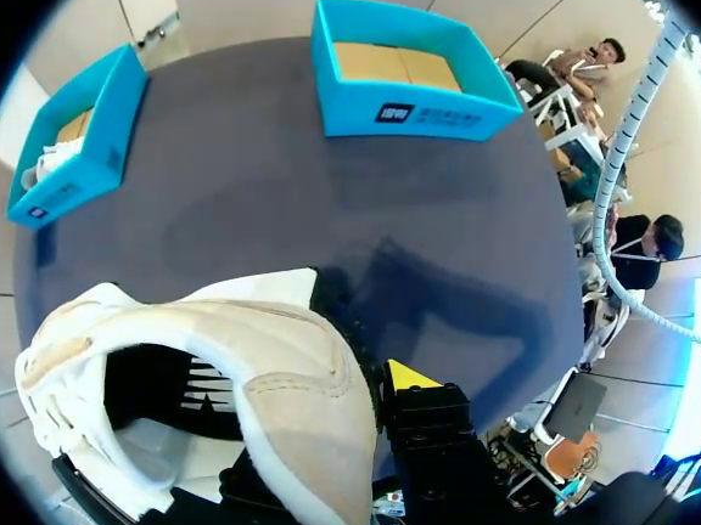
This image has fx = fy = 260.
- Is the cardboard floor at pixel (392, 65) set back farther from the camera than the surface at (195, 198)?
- Yes
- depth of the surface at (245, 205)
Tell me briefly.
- Looks like 14.7 in.
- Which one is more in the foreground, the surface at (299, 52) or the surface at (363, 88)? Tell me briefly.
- The surface at (363, 88), I think.
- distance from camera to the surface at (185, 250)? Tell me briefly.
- The camera is 13.6 in from the surface at (185, 250).
